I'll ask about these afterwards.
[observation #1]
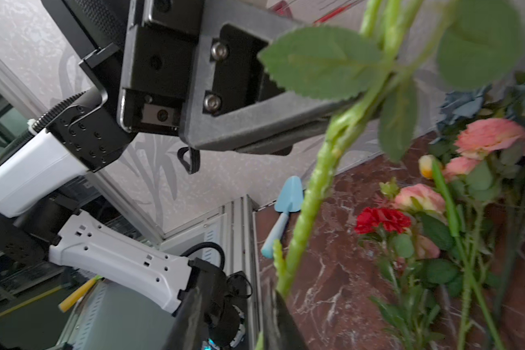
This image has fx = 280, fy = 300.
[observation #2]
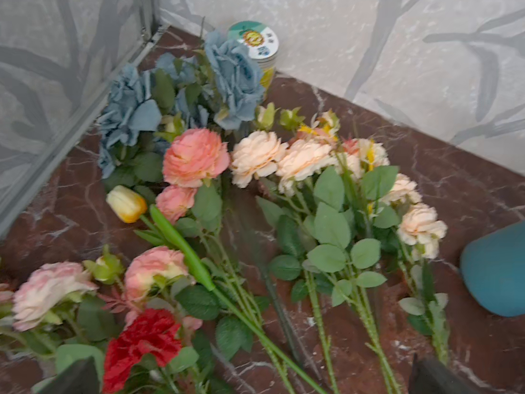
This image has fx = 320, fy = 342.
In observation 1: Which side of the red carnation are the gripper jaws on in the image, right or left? Left.
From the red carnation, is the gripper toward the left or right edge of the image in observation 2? Right.
